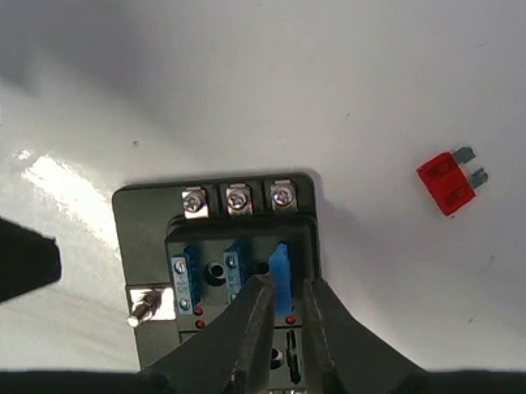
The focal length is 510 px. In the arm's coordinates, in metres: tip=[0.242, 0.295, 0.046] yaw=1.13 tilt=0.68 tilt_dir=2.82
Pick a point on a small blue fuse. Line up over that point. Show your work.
Small blue fuse: pixel (280, 260)
Going straight down, the gripper lands at: (280, 280)
Gap right in the picture ≈ 0.000 m
Gap up in the picture ≈ 0.007 m
Picture right, in the arm's axes = (cos(yaw), sin(yaw)) = (cos(1.13), sin(1.13)) = (0.427, 0.904)
Picture up, in the arm's axes = (-sin(yaw), cos(yaw)) = (-0.904, 0.427)
Move = gap right × picture right + gap up × picture up = 0.000 × (0.427, 0.904) + 0.007 × (-0.904, 0.427) = (-0.006, 0.003) m
New position = tip + move = (0.242, 0.295) + (-0.006, 0.003) = (0.236, 0.298) m
Length of the move = √((-0.006)² + 0.003²) = 0.007 m
Already lined up (within 0.02 m)? 0.007 < 0.02, so yes
